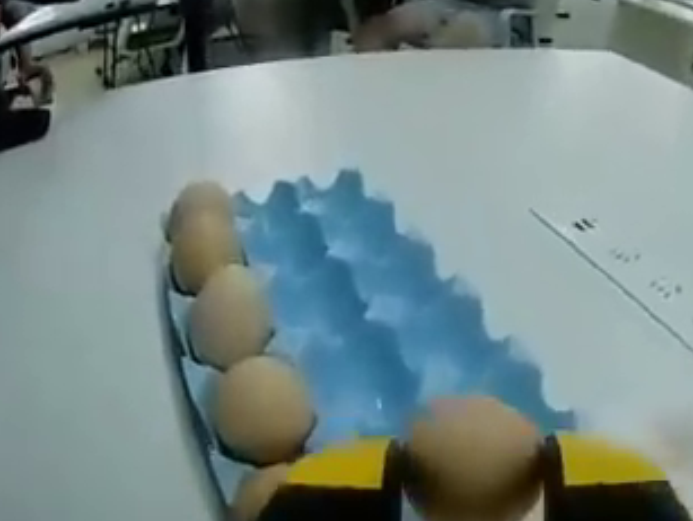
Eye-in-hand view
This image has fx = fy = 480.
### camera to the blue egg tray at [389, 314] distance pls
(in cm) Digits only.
22.1

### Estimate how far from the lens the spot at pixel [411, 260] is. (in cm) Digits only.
26.9

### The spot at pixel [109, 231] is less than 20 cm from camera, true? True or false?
False.

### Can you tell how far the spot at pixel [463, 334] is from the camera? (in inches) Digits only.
9.0

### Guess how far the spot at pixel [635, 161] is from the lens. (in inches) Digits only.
17.1

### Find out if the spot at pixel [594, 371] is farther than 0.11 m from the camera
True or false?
True.

